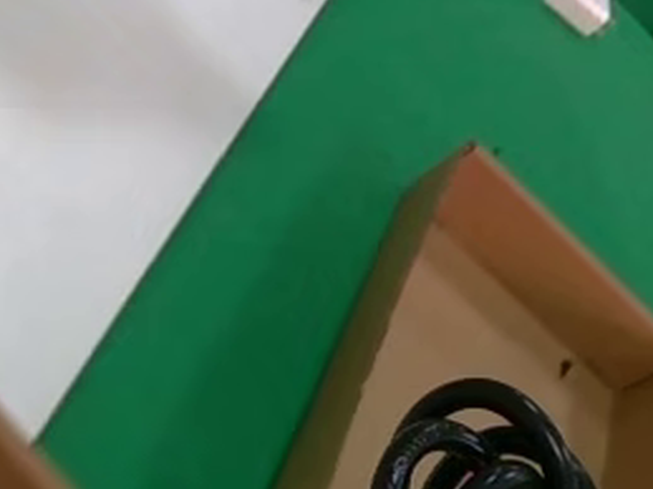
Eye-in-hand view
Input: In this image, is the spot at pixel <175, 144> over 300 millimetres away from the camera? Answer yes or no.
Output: Yes.
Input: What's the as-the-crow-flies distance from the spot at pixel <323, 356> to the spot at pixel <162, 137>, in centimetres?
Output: 11.9
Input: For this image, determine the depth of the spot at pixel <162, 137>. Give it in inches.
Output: 17.2
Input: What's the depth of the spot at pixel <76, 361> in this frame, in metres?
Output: 0.360
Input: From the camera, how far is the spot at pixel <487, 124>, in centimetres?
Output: 61.7
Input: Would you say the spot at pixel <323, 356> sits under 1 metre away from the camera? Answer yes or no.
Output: Yes.
